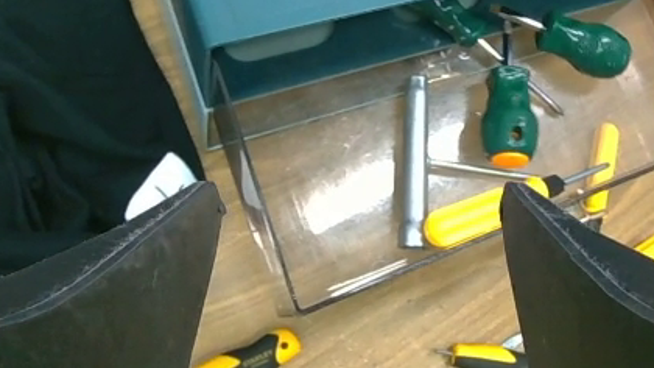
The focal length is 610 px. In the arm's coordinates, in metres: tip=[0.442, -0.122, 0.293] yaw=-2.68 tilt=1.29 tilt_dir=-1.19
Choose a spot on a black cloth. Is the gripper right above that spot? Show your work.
Black cloth: at (30, 111)
Spot straight below the gripper: (261, 311)
Offset right in the image ≈ -0.142 m
Offset up in the image ≈ 0.100 m
Image right, in the arm's axes = (cos(yaw), sin(yaw)) = (cos(-2.68), sin(-2.68)) = (-0.895, -0.445)
Image up, in the arm's axes = (-sin(yaw), cos(yaw)) = (0.445, -0.895)
Move = offset right × image right + offset up × image up = -0.142 × (-0.895, -0.445) + 0.100 × (0.445, -0.895) = (0.172, -0.026) m
Target = tip + move = (0.442, -0.122) + (0.172, -0.026) = (0.614, -0.148) m
Distance to move = √(0.172² + (-0.026)²) = 0.174 m
Lined up (within 0.02 m)? 0.174 ≥ 0.02, so no
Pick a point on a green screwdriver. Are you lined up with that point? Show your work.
Green screwdriver: at (594, 49)
Spot straight below the gripper: (261, 311)
Offset right in the image ≈ 0.190 m
Offset up in the image ≈ 0.152 m
Image right, in the arm's axes = (cos(yaw), sin(yaw)) = (cos(-2.68), sin(-2.68)) = (-0.895, -0.445)
Image up, in the arm's axes = (-sin(yaw), cos(yaw)) = (0.445, -0.895)
Move = offset right × image right + offset up × image up = 0.190 × (-0.895, -0.445) + 0.152 × (0.445, -0.895) = (-0.102, -0.221) m
Target = tip + move = (0.442, -0.122) + (-0.102, -0.221) = (0.340, -0.343) m
Distance to move = √((-0.102)² + (-0.221)²) = 0.243 m
Lined up (within 0.02 m)? 0.243 ≥ 0.02, so no
